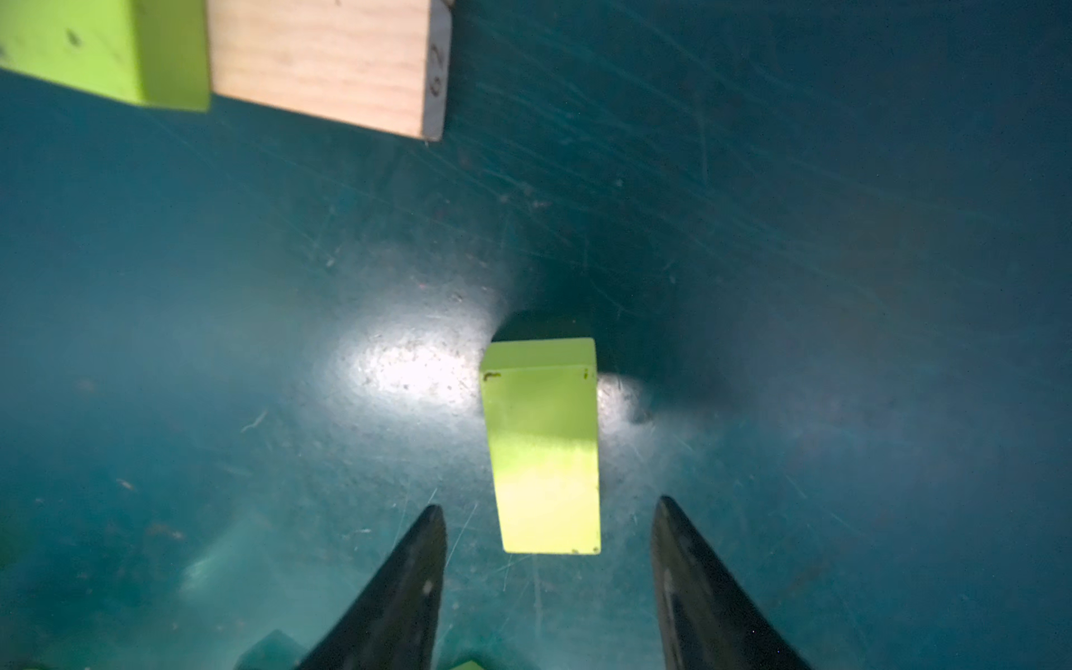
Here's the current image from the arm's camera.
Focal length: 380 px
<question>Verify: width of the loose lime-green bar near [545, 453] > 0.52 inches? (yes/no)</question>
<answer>Yes.</answer>
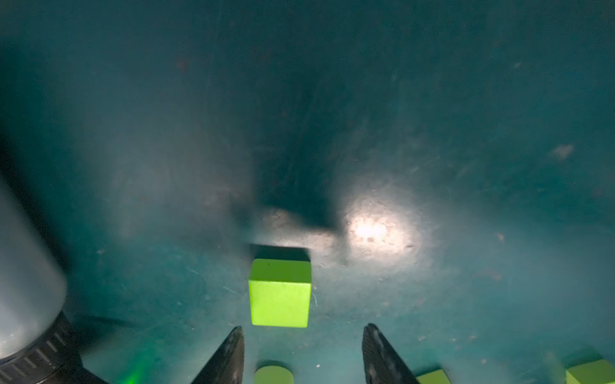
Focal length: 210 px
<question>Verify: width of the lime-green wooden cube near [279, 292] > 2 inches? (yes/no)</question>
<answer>No.</answer>
